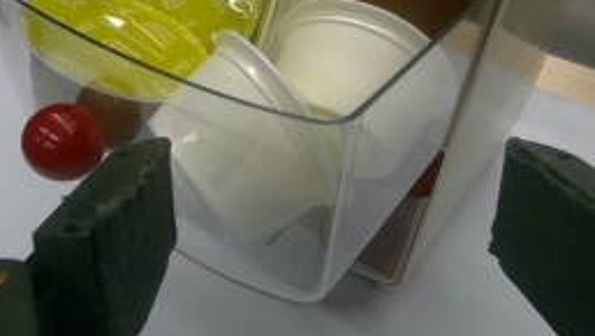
Compare the point at column 540, row 168 with the point at column 72, row 258: which one is closer to the camera? Use a full sentence.
The point at column 540, row 168 and the point at column 72, row 258 differ in depth, and the closer of them is the point at column 72, row 258.
Between the point at column 508, row 205 and the point at column 65, row 318, what's closest to the camera? Use a full sentence.
Depth-wise, of the point at column 508, row 205 and the point at column 65, row 318, the nearer is the point at column 65, row 318.
I'm wondering how far the point at column 89, row 327 is from the point at column 135, row 209. Use m. Use a full sentence.
Between the point at column 135, row 209 and the point at column 89, row 327, the distance is 0.018 m.
In terms of depth, which comes first from the camera: the point at column 545, row 103 or the point at column 135, row 209? Use a full sentence.
Of the point at column 545, row 103 and the point at column 135, row 209, the lower depth value goes to the point at column 135, row 209.
Give an estimate of the distance between the point at column 540, row 168 and the point at column 508, row 205. Use m. Use a full sentence.
The distance of the point at column 540, row 168 from the point at column 508, row 205 is about 0.011 m.
Can you tell how far the point at column 89, row 327 is from the camera, in m? Use a full sentence.
From the viewpoint of this photo, the point at column 89, row 327 is 0.069 m away.
